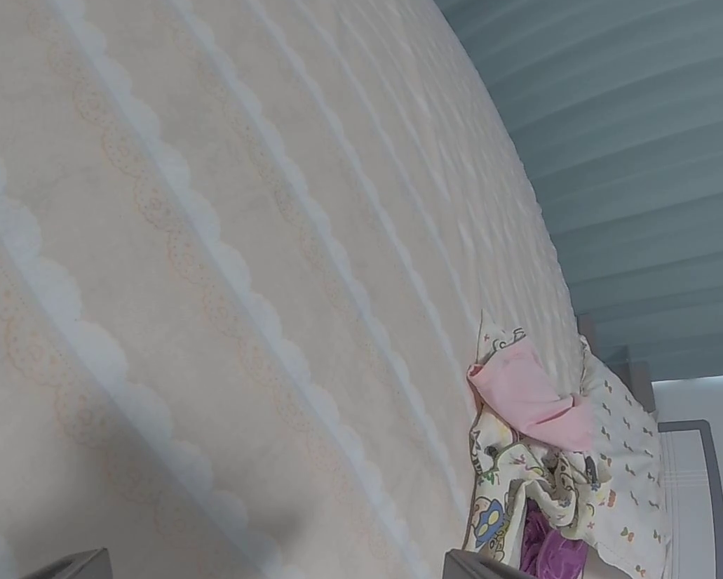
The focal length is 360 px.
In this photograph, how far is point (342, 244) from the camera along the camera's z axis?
9.54 inches

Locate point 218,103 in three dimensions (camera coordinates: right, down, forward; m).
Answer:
(-0.075, -0.110, 0.194)

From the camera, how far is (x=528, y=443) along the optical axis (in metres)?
0.340

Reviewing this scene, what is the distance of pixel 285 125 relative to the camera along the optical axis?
0.770 ft

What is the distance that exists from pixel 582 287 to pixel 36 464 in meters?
1.751

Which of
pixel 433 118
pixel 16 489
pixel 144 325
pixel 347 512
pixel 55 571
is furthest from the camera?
pixel 433 118

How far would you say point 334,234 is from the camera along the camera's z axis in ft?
0.784

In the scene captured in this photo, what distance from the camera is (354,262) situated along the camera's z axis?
9.74 inches

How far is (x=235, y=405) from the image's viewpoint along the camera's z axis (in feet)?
0.483

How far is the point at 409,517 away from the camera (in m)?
0.227

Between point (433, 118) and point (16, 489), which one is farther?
point (433, 118)

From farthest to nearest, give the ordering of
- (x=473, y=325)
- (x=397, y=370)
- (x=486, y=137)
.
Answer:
(x=486, y=137) > (x=473, y=325) > (x=397, y=370)

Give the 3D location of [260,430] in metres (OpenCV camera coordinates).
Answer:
(-0.045, 0.064, 0.153)

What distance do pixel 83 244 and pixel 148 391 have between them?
64 mm

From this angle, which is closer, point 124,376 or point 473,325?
point 124,376

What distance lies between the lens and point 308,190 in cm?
23.2

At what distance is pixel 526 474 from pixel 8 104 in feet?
1.497

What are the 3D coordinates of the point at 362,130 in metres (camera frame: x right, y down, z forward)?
(0.005, -0.136, 0.314)

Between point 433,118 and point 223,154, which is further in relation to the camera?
point 433,118

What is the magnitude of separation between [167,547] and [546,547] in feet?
1.690

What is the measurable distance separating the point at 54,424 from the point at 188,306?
0.073 meters

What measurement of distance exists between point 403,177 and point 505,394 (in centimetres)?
22.5

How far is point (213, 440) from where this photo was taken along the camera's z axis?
13.3 centimetres
